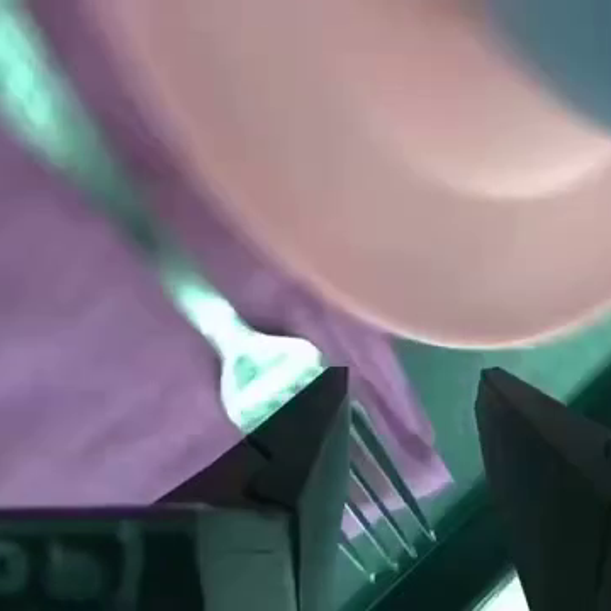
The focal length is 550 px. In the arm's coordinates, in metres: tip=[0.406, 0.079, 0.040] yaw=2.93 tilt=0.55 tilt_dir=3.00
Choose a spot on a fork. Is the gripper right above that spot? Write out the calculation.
Fork: at (267, 372)
Spot straight below the gripper: (326, 330)
Offset right in the picture ≈ -0.017 m
Offset up in the picture ≈ -0.008 m
Picture right, in the arm's axes = (cos(yaw), sin(yaw)) = (cos(2.93), sin(2.93)) = (-0.978, 0.210)
Picture up, in the arm's axes = (-sin(yaw), cos(yaw)) = (-0.210, -0.978)
Move = offset right × picture right + offset up × picture up = -0.017 × (-0.978, 0.210) + (-0.008) × (-0.210, -0.978) = (0.018, 0.004) m
Target = tip + move = (0.406, 0.079) + (0.018, 0.004) = (0.424, 0.083) m
Distance to move = √(0.018² + 0.004²) = 0.018 m
Lined up (within 0.02 m)? 0.018 < 0.02, so yes
